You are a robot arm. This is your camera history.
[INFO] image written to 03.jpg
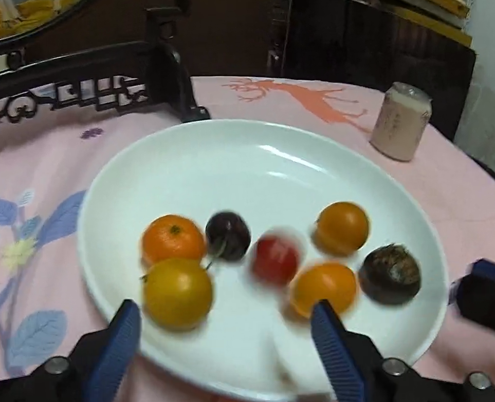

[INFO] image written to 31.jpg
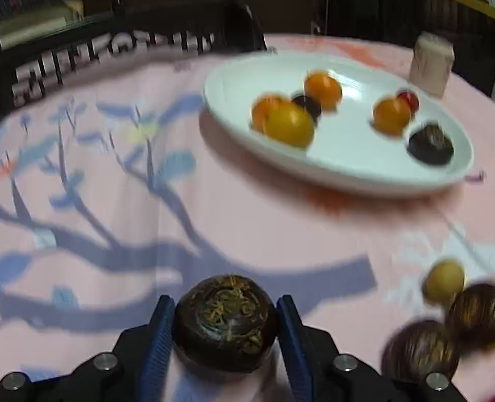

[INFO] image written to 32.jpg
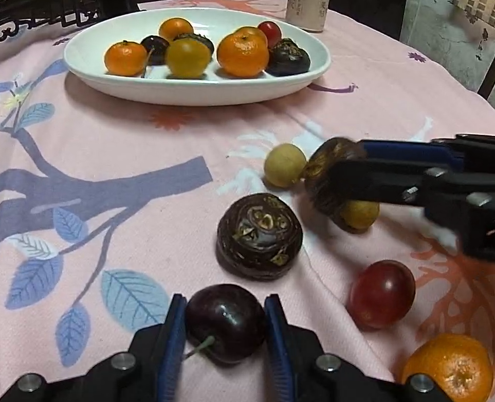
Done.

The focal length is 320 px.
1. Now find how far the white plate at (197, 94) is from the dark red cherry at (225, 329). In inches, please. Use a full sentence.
The real-world distance between the dark red cherry at (225, 329) and the white plate at (197, 94) is approximately 6.0 in.
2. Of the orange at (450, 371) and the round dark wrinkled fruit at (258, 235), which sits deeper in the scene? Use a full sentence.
From the camera's viewpoint, the farther of the orange at (450, 371) and the round dark wrinkled fruit at (258, 235) is the round dark wrinkled fruit.
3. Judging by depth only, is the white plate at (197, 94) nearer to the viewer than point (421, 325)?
no
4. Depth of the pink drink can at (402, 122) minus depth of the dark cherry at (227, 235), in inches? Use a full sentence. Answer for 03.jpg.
Along the optical axis, the pink drink can at (402, 122) lies beyond the dark cherry at (227, 235) by 6.2 in.
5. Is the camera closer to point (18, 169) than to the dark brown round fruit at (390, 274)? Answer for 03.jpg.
no
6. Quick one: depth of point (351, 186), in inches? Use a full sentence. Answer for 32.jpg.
Point (351, 186) lies at roughly 5.1 in from the camera.
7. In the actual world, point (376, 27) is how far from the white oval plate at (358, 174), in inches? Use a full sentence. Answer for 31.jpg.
The 3D distance between point (376, 27) and the white oval plate at (358, 174) comes to 96.5 in.
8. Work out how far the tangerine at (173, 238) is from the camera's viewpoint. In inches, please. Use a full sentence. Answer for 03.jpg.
In camera coordinates, the tangerine at (173, 238) has a depth of 6.8 in.
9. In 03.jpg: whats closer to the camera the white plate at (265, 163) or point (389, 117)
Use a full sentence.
From the camera's viewpoint, the closer of the white plate at (265, 163) and point (389, 117) is the white plate at (265, 163).
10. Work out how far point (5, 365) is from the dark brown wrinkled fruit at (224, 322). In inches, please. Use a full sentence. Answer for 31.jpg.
Measured point to point, point (5, 365) and the dark brown wrinkled fruit at (224, 322) are 4.8 in apart.
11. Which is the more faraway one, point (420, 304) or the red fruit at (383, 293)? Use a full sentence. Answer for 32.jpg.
As for point (420, 304) and the red fruit at (383, 293), the farther away is point (420, 304).
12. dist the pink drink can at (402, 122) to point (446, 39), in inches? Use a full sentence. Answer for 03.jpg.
The straight-line distance between the pink drink can at (402, 122) and point (446, 39) is 44.6 in.
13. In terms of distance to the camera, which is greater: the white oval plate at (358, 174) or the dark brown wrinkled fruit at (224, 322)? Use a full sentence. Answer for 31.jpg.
Seen from the camera, of the white oval plate at (358, 174) and the dark brown wrinkled fruit at (224, 322) the further one is the white oval plate.
